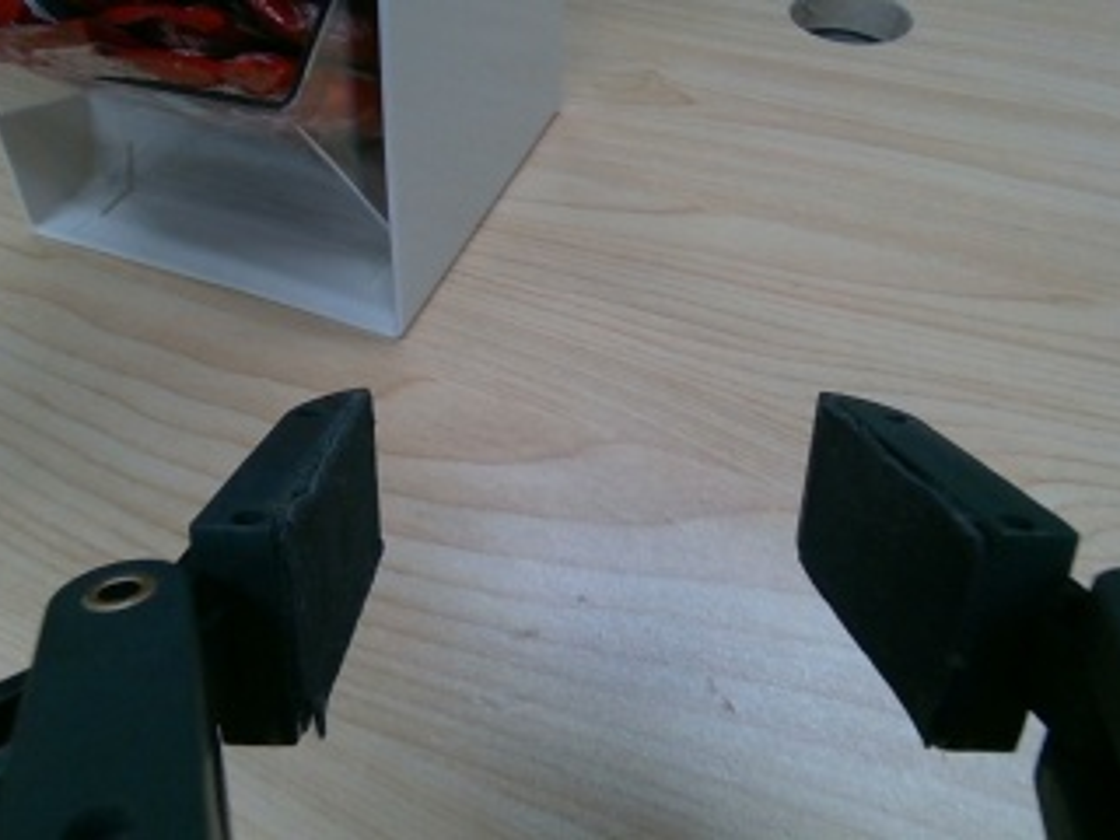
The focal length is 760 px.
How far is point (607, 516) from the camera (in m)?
0.177
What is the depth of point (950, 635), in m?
0.073
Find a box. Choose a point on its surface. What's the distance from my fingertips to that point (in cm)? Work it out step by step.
Where the fingertips would meet: at (587, 464), depth ≈ 11.2 cm
Box: at (166, 180), depth ≈ 25.5 cm
Forward = object depth - fingertip depth = 25.5 - 11.2 = 14.3 cm
Right of the fingertips ≈ -13.0 cm
Down from the fingertips ≈ -8.7 cm
Total distance = √(forward² + right² + down²) = √(14.3² + (-13.0)² + (-8.7)²) = 21.2 cm
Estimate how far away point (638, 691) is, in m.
0.153
